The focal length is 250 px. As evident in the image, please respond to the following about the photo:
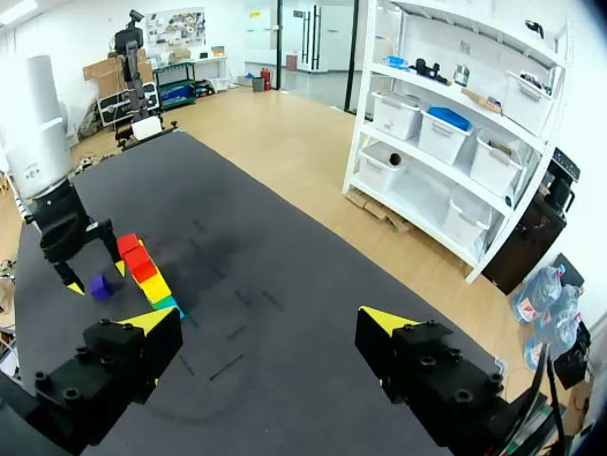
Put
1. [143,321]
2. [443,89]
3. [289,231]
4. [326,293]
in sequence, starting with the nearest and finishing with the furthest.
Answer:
[143,321] < [326,293] < [289,231] < [443,89]

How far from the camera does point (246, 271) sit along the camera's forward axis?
392 millimetres

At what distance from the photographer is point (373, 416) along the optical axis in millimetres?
241

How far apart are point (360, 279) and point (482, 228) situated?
3.832 ft

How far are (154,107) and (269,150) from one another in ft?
5.360

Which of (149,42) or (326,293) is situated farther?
(149,42)

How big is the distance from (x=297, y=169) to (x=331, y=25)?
7.733ft

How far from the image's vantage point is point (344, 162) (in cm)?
209.9

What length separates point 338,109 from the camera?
3.195 metres

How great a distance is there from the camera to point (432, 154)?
117.1cm

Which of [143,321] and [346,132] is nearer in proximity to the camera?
[143,321]

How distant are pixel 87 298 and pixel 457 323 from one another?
1.510 meters

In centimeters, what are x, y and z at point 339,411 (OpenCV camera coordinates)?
(5.4, 23.5, 24.7)

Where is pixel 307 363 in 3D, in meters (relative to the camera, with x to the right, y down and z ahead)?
(0.009, 0.182, 0.295)

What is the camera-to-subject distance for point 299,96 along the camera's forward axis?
3.499m

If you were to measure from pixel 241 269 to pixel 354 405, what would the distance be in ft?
0.911

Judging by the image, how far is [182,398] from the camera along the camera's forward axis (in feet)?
0.757

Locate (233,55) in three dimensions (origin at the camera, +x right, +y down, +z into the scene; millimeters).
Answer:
(-1115, -2965, 3306)

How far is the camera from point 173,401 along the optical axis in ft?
0.736

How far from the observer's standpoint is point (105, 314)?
0.285 metres

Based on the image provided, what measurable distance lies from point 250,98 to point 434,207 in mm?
3028

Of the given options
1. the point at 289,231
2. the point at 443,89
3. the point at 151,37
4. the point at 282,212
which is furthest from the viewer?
the point at 151,37

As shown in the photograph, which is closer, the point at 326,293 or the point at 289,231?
the point at 326,293
